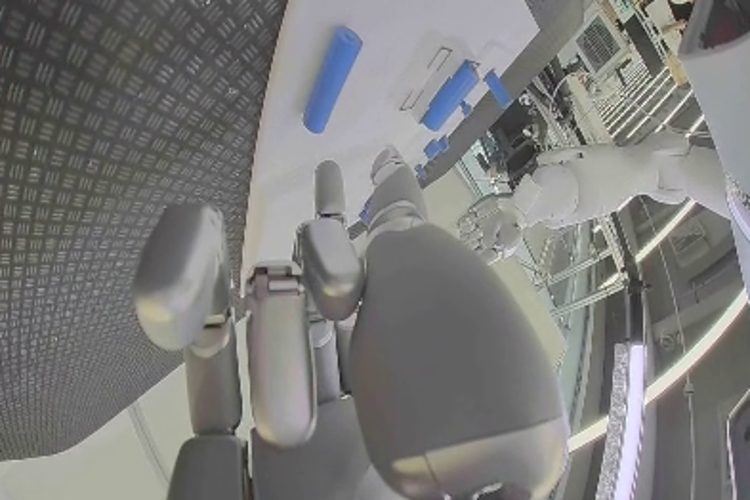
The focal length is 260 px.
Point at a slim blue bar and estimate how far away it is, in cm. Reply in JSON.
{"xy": [331, 77], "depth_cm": 11.3}
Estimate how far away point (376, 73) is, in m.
0.157
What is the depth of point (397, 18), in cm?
12.7
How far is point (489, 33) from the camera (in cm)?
20.7
